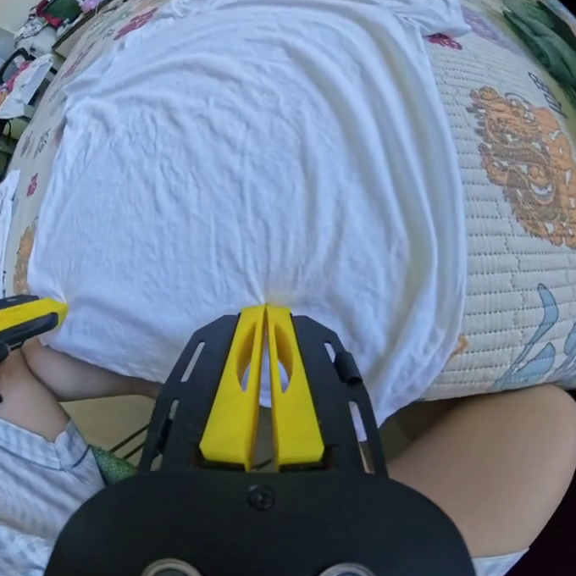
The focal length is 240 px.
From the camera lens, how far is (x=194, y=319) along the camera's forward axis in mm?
178

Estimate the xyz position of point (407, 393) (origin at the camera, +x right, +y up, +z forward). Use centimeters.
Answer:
(8.9, -7.4, 15.1)

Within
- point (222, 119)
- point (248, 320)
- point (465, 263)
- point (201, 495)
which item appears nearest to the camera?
point (201, 495)

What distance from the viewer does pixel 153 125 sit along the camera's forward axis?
195 millimetres

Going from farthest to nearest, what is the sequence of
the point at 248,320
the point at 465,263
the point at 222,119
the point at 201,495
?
the point at 222,119 > the point at 465,263 > the point at 248,320 > the point at 201,495

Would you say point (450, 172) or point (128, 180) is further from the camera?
point (128, 180)

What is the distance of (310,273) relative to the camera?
16.1cm

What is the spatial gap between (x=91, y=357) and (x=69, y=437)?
0.113 metres

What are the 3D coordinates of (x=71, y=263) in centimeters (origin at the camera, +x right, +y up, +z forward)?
(-25.5, 3.7, 20.9)

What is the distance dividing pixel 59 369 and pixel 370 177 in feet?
1.476

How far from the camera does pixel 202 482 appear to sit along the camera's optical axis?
0.132ft

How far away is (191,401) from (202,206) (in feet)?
0.516

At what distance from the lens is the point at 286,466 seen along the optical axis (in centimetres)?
5.3

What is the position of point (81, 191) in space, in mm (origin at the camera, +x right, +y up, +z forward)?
(-250, 130, 214)

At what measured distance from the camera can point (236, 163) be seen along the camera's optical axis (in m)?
0.175

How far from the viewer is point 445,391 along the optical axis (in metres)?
0.149

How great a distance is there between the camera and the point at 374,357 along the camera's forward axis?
0.495 feet

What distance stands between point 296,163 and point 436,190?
0.342 ft

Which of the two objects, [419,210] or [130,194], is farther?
[130,194]

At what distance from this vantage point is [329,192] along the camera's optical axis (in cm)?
16.1

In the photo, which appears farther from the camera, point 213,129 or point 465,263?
point 213,129

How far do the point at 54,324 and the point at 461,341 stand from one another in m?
0.393

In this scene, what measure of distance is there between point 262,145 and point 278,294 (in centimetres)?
11.9
